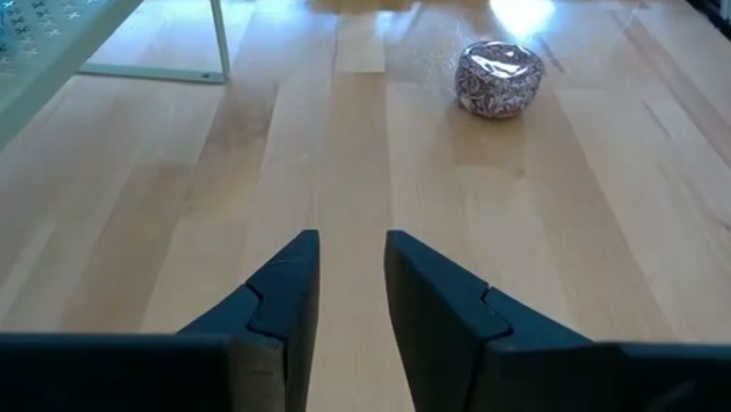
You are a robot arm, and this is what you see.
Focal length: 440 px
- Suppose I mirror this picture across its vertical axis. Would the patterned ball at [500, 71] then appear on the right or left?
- Left.
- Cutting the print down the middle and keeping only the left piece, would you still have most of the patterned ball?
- No.
